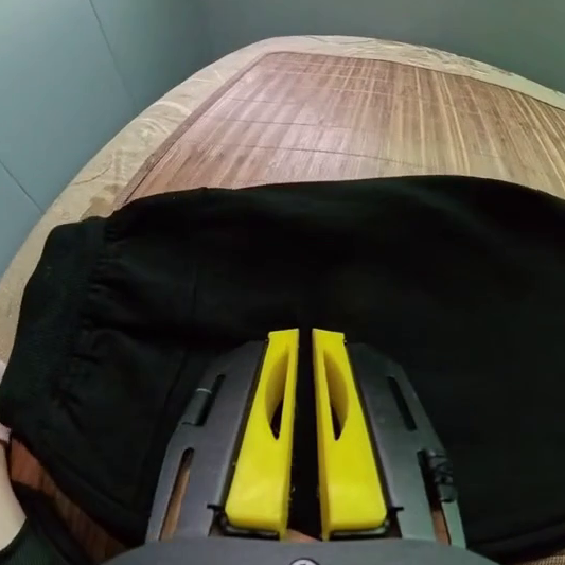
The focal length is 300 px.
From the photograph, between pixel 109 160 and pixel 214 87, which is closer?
pixel 109 160

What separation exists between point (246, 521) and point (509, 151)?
1.694ft

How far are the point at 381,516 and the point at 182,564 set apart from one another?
0.045 metres

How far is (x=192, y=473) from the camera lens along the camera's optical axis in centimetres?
6.3

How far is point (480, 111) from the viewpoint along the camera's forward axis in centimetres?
41.7

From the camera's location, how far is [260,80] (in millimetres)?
507

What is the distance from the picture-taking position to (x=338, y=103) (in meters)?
0.436

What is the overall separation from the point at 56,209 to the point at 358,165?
1.233 feet

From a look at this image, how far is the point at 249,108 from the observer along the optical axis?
437 mm

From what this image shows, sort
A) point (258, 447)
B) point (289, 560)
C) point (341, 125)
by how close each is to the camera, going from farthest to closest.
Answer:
point (341, 125) > point (258, 447) > point (289, 560)

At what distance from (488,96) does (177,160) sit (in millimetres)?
584

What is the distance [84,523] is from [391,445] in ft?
0.829

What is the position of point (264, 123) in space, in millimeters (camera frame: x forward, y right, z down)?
(406, -28, -230)

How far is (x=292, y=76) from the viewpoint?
0.513 metres

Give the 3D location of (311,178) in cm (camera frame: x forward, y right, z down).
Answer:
(32.5, 3.0, -11.6)

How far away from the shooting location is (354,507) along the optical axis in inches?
2.13

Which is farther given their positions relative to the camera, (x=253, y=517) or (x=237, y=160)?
(x=237, y=160)

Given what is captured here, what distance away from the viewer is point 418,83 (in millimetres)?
488

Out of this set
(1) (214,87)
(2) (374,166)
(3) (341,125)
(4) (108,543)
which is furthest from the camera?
(1) (214,87)

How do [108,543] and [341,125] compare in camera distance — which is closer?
[108,543]

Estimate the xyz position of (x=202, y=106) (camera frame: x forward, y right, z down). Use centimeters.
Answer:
(44.5, -13.0, -29.0)

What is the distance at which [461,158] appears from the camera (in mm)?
337

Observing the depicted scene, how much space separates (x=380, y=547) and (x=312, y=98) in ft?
1.786
